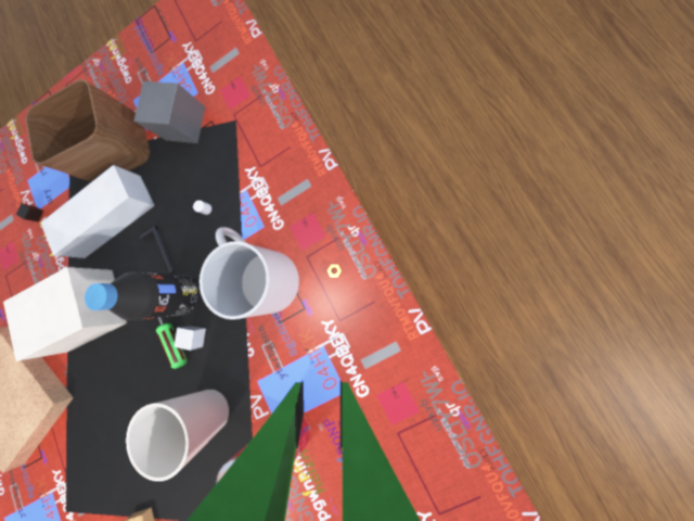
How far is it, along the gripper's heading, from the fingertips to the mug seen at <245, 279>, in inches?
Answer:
12.2 in.
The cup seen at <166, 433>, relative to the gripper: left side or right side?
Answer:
Left.
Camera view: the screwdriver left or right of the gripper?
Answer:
Left.
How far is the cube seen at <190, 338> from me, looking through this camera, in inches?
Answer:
17.6 in.
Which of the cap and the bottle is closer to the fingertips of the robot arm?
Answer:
The bottle.
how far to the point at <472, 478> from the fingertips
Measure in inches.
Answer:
13.2 in.
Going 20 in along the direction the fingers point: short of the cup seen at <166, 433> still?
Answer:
No.
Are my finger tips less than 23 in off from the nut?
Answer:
Yes.
